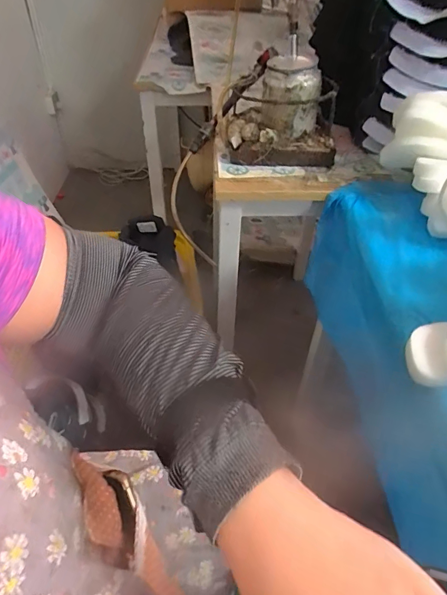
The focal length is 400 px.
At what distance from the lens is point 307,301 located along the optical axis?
5.414 feet

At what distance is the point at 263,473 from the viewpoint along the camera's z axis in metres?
0.227

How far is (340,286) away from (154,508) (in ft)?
1.581

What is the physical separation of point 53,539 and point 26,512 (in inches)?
1.22

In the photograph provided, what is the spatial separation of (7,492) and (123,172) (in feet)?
7.688

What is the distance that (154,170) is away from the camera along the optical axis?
52.19 inches

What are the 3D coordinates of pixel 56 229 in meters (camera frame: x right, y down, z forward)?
(-0.133, -0.054, 0.319)

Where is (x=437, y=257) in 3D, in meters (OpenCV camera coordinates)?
(0.295, -0.056, 0.567)

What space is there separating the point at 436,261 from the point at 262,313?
1.216m

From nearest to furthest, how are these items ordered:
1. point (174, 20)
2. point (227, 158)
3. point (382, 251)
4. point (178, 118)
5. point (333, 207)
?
1. point (382, 251)
2. point (333, 207)
3. point (227, 158)
4. point (174, 20)
5. point (178, 118)

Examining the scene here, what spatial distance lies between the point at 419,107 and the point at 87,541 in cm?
70.6

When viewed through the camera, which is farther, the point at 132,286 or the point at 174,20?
the point at 174,20

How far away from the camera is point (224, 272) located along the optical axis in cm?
84.9

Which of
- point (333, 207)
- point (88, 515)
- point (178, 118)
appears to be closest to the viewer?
point (88, 515)

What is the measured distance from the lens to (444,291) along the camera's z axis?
1.648ft

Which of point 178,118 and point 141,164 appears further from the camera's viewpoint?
point 141,164

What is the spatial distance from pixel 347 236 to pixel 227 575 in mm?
525

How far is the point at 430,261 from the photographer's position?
0.567 meters

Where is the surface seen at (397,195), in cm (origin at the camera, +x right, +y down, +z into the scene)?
(29.9, -17.6, 70.2)

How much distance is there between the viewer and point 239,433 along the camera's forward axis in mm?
245

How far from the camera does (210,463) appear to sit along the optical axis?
23.4 cm

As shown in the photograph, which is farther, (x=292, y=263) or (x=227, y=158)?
(x=292, y=263)

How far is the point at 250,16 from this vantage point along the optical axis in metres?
1.212
